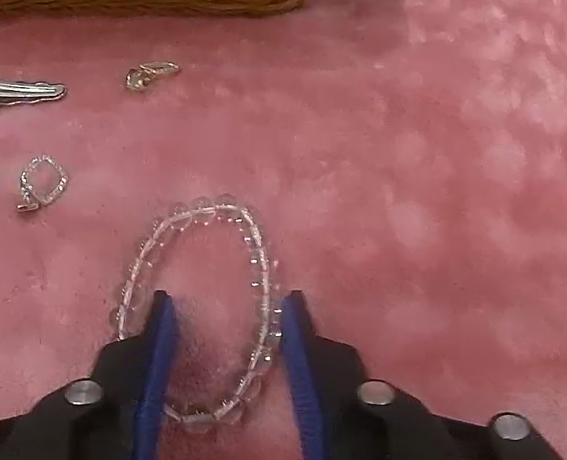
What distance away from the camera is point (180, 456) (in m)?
0.103

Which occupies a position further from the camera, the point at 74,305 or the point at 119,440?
the point at 74,305

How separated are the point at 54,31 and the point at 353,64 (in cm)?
14.7

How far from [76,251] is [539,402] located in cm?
14.8

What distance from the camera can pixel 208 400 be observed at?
0.112 meters

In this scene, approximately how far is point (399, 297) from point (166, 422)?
73 millimetres

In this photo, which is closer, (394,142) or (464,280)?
(464,280)

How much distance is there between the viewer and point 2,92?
0.162 m

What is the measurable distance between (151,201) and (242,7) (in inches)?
4.18

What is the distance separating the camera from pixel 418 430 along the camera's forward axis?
0.234ft

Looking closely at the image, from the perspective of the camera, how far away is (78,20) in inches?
7.68

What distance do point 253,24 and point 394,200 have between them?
107mm

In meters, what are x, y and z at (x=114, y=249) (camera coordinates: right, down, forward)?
(-0.051, 0.006, 0.133)

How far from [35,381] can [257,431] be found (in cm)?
6.3

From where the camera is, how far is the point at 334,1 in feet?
0.666

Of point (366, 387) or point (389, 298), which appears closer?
point (366, 387)

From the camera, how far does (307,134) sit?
15.9cm

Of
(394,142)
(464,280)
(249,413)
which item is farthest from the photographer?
(394,142)

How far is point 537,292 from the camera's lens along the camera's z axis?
13.0 centimetres

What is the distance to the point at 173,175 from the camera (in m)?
0.147

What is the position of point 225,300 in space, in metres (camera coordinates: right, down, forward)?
(-0.016, 0.020, 0.126)

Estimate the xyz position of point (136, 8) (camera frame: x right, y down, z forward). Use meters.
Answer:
(-0.070, -0.108, 0.195)

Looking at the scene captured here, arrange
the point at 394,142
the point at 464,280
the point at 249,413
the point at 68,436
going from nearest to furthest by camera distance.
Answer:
the point at 68,436 → the point at 249,413 → the point at 464,280 → the point at 394,142
